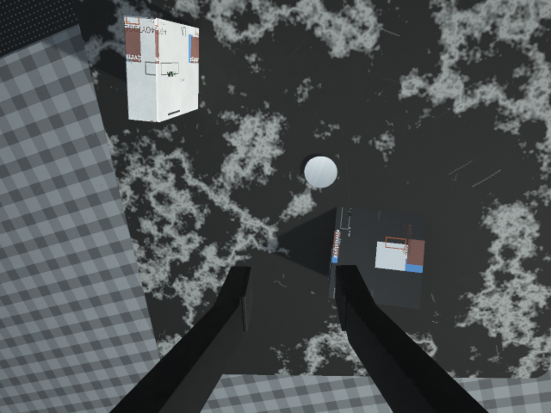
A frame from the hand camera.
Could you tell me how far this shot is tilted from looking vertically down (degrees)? 21 degrees
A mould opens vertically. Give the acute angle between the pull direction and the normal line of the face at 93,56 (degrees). 0 degrees
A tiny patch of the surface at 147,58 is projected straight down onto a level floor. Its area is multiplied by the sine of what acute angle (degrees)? 90 degrees
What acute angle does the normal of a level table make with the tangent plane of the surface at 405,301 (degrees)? 64 degrees
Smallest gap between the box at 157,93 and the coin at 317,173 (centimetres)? 9.5 cm
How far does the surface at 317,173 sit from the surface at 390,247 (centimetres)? 8.3 cm
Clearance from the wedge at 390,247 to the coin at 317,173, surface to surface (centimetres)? 1.9 cm
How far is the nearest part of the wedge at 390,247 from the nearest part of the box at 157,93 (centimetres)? 13.5 cm
